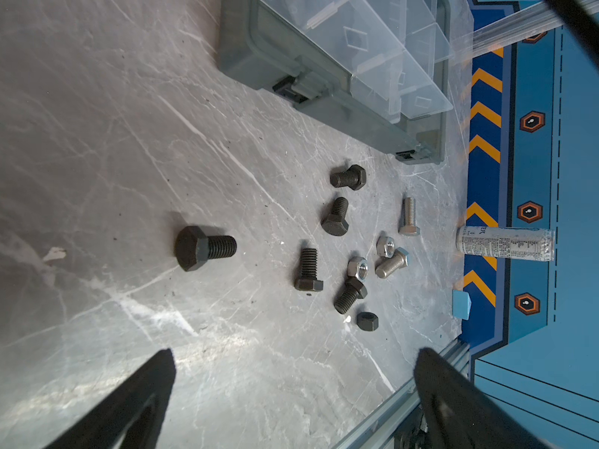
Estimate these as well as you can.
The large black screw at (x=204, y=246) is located 7.8 centimeters from the end effector's fingertips.
